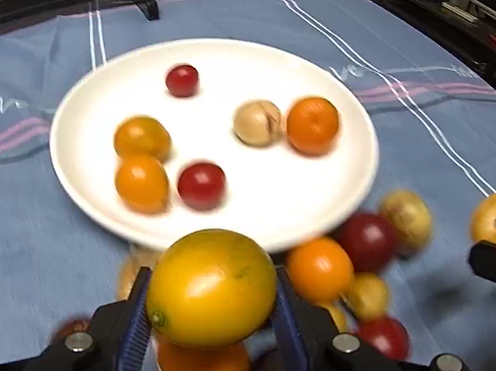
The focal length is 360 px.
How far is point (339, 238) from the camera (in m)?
0.21
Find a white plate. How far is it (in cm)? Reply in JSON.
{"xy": [286, 197], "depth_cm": 25.2}
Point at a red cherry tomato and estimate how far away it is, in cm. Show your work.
Pixel: (202, 182)
Opposite edges: (201, 162), (201, 210)
Apparent size = 210 - 162 = 48 px
Real size ≈ 3.1 cm
Distance from the camera = focal length · real size / apparent size = 360 · 3.1 / 48 = 23.2 cm
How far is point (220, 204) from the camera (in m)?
0.25
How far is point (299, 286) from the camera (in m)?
0.19
